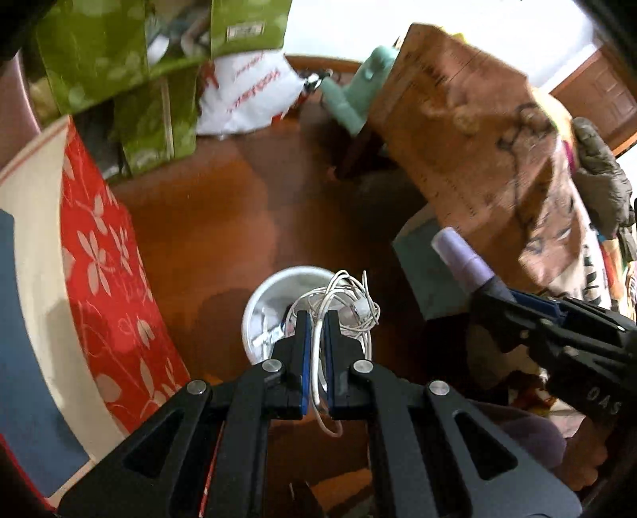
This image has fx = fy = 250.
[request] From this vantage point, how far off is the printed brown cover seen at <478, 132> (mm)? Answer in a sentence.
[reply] The z-distance from the camera to the printed brown cover seen at <478, 132> is 266 mm.
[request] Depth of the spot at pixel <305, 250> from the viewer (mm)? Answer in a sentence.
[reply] Relative to the camera, the spot at pixel <305, 250> sits at a depth of 567 mm.
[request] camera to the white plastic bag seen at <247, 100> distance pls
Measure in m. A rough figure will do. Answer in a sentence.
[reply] Looking through the camera, the white plastic bag seen at <247, 100> is about 0.52 m away.
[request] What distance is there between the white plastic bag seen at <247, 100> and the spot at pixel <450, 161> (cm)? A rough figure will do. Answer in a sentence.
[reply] Measured point to point, the white plastic bag seen at <247, 100> and the spot at pixel <450, 161> are 51 cm apart.
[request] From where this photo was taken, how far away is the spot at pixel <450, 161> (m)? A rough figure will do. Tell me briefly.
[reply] The spot at pixel <450, 161> sits 0.31 m from the camera.
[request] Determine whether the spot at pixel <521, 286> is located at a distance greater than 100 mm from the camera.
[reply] yes
